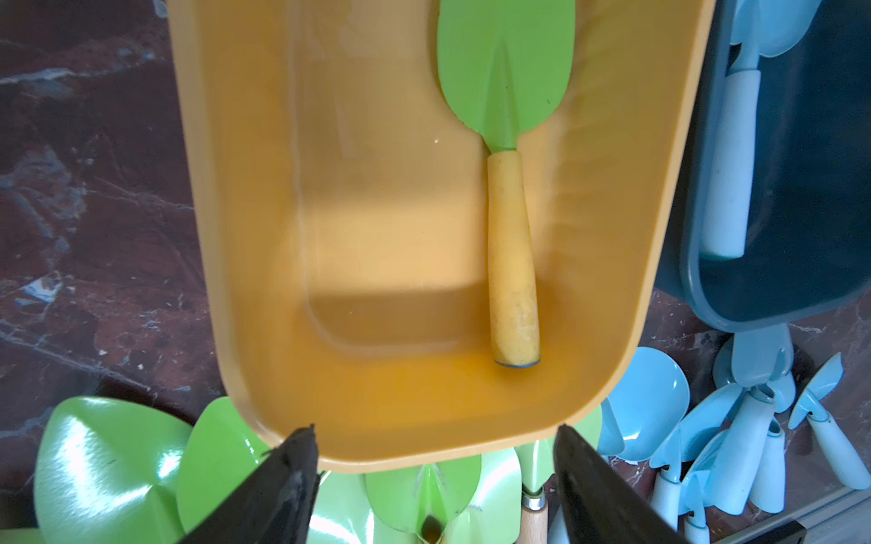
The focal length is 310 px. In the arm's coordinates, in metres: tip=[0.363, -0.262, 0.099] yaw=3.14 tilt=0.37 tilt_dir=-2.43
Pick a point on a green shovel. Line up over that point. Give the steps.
Green shovel: pixel (506, 84)
Where the gripper would land: (393, 332)
Gap right in the picture ~ 0.059 m
Gap up in the picture ~ 0.120 m
Picture right, in the arm's axes = (cos(yaw), sin(yaw)) = (cos(3.14), sin(3.14)) = (-1.000, 0.002)
Picture up, in the arm's axes = (-sin(yaw), cos(yaw)) = (-0.002, -1.000)
Move = gap right * picture right + gap up * picture up = 0.059 * (-1.000, 0.002) + 0.120 * (-0.002, -1.000) = (-0.059, -0.120) m
Target = tip + move = (0.363, -0.262) + (-0.059, -0.120) = (0.304, -0.382) m
Length of the move = sqrt((-0.059)**2 + (-0.120)**2) = 0.134 m
Lined up already (within 0.02 m)? 0.134 >= 0.02, so no
